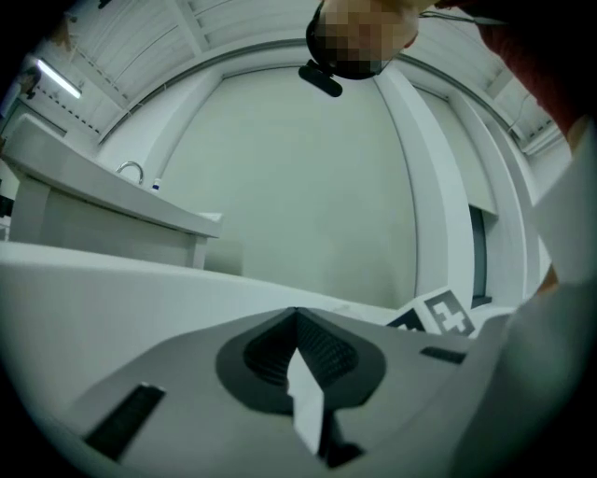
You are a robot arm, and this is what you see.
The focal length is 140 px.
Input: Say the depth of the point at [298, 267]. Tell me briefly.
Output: 20.3 in from the camera.
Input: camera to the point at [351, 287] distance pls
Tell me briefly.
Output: Somewhere near 20.1 in.
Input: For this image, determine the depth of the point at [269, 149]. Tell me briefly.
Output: It's roughly 22.4 in from the lens.
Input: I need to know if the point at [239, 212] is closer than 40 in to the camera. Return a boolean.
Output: true
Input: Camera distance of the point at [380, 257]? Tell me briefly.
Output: Close to 20.9 in.
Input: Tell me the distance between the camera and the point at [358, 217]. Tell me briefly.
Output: Approximately 21.8 in.
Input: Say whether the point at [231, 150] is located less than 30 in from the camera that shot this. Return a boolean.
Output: true
